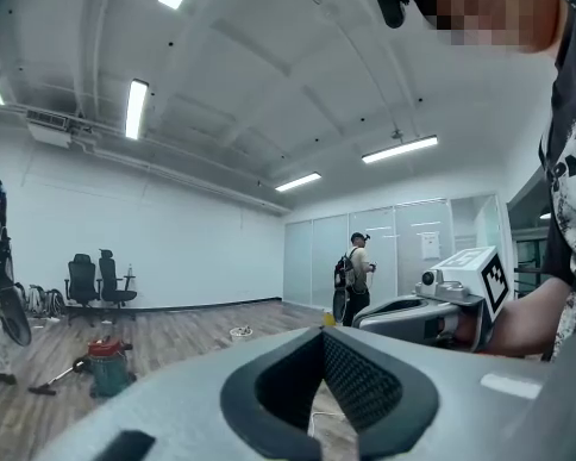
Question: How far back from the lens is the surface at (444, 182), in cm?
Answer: ~268cm

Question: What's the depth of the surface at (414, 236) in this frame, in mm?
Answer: ~2985mm

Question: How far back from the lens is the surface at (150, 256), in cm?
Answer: ~339cm

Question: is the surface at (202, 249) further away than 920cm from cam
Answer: no

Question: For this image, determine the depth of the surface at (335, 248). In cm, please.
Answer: ~428cm

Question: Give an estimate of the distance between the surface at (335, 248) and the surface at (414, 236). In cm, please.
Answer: ~188cm

